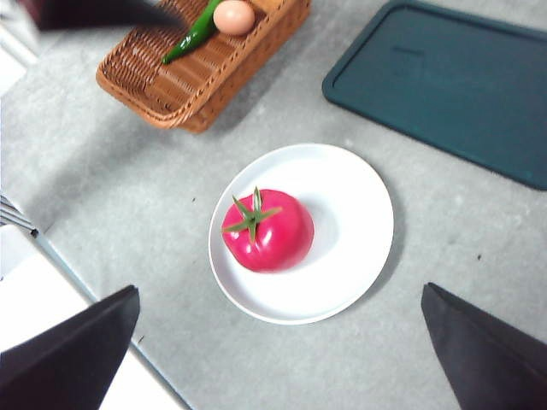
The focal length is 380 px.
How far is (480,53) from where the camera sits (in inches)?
15.97

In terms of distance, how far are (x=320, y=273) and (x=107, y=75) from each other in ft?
1.26

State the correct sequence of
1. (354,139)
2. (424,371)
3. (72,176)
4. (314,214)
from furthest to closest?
(72,176) → (354,139) → (314,214) → (424,371)

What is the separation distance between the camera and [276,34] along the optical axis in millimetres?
480

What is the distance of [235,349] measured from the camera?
35.8 cm

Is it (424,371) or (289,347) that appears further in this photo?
(289,347)

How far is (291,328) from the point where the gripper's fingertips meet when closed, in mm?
242

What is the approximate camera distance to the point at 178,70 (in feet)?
1.78

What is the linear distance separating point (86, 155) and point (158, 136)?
11.5cm

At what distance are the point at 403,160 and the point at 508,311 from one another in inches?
6.38

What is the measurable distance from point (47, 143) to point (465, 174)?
0.57 meters

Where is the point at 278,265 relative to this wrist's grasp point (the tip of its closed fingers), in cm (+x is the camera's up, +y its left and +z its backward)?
(-2.4, 0.3, -21.4)

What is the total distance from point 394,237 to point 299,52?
0.904ft

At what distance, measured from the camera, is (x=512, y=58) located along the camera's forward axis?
39.1cm

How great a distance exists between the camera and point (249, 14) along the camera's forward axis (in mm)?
493

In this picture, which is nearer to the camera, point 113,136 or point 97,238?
point 97,238

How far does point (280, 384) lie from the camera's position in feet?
1.09

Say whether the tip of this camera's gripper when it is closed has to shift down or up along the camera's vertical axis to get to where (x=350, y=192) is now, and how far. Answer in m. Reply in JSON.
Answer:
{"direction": "up", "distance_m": 0.041}

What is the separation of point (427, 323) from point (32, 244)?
1.714ft

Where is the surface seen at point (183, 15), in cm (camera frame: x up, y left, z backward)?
(26.5, 13.7, -54.6)

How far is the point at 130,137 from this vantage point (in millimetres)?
527

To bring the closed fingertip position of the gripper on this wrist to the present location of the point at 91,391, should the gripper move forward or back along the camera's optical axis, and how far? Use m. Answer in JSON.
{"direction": "back", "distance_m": 0.025}

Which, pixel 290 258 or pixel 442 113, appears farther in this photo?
pixel 442 113

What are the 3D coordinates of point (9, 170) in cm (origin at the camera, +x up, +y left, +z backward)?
(5.0, 40.7, -58.2)

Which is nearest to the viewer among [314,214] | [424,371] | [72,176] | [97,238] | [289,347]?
[424,371]

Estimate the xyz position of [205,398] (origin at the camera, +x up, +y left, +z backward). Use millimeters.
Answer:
(-175, 67, -348)

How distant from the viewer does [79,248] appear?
18.52 inches
